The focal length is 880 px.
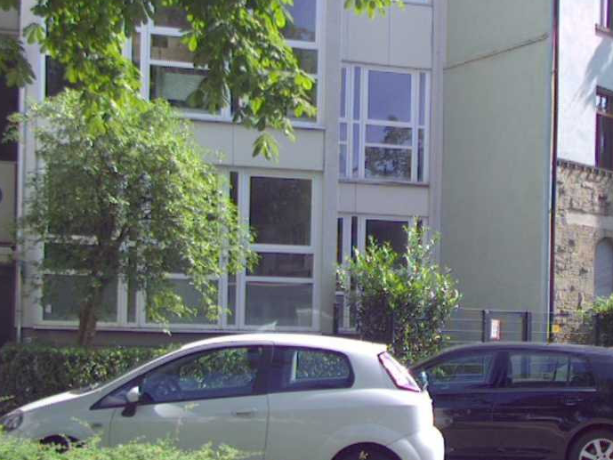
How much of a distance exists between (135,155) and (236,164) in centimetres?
416

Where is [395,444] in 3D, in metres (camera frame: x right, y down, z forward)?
(0.71, 1.63, 6.88)

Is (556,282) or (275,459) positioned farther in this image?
(556,282)

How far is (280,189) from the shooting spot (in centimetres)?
1958

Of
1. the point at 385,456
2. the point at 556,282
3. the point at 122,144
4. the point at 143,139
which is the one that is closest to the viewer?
the point at 385,456

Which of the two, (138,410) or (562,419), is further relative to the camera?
(562,419)

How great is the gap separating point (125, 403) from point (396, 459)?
225cm

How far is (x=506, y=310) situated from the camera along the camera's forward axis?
56.6 ft

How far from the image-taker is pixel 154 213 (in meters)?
13.9

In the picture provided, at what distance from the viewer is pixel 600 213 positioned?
72.6ft

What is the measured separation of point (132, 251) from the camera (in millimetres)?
13809

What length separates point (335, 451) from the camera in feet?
22.7

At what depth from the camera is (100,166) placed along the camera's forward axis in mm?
11987

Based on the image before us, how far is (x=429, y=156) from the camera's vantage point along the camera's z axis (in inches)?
912

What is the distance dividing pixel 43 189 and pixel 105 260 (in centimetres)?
129

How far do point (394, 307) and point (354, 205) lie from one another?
7.46 meters

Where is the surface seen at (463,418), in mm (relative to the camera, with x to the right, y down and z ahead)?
(1597, 1853, 8873)

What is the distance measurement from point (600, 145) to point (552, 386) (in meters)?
13.8

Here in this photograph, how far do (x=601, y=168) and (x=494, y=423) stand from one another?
1464 cm

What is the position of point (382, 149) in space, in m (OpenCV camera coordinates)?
(2.24, -2.27, 26.60)

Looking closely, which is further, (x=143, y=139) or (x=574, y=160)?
(x=574, y=160)

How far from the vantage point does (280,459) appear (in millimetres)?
6938

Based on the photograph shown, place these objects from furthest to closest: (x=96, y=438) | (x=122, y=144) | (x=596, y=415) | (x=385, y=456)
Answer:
(x=122, y=144) > (x=596, y=415) > (x=385, y=456) > (x=96, y=438)
